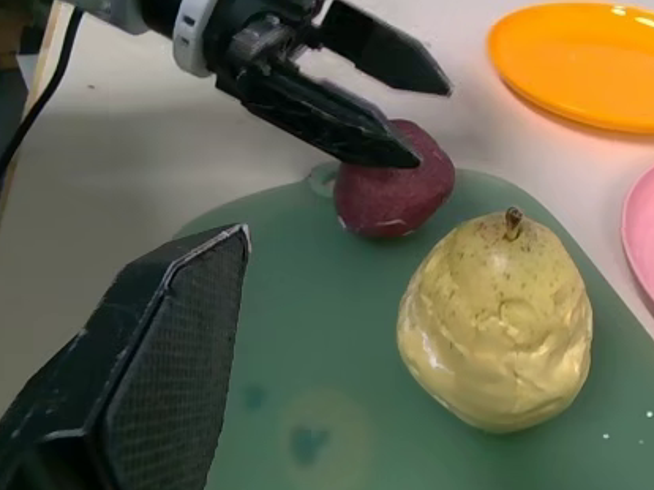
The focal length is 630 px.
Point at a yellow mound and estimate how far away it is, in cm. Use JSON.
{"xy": [495, 320], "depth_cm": 19.9}
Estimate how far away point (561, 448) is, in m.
0.234
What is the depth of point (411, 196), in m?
0.285
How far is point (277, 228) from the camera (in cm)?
31.7
